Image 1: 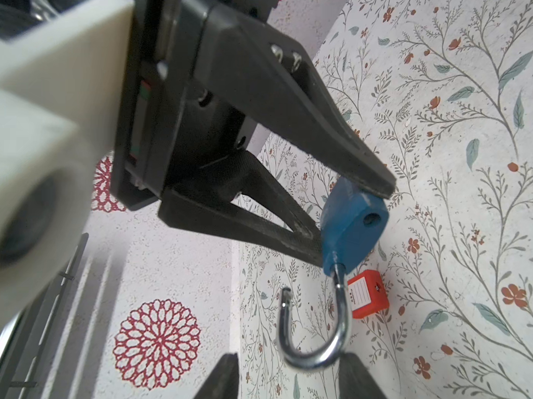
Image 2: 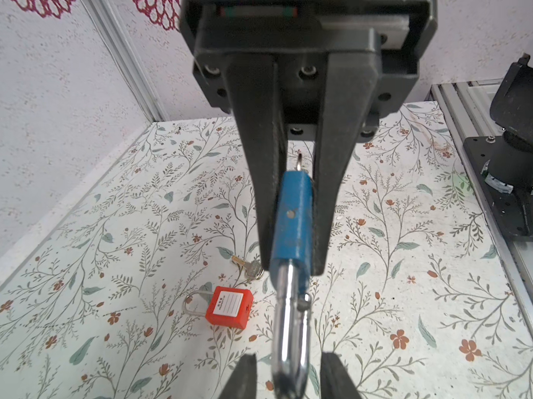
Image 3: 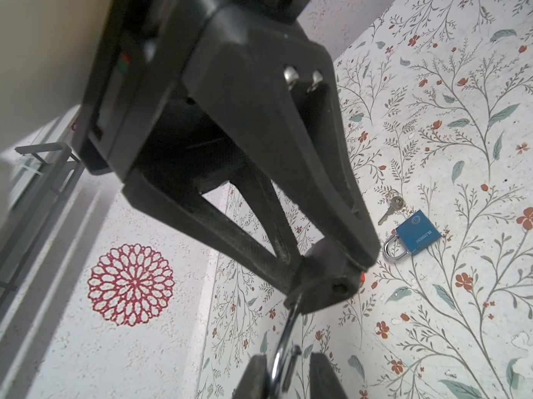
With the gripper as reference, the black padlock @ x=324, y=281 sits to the right.
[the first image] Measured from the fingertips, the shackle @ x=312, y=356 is 0.6 inches away.
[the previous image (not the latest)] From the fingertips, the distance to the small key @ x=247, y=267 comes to 10.3 inches.
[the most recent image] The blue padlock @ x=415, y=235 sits 9.4 inches from the gripper's fingertips.
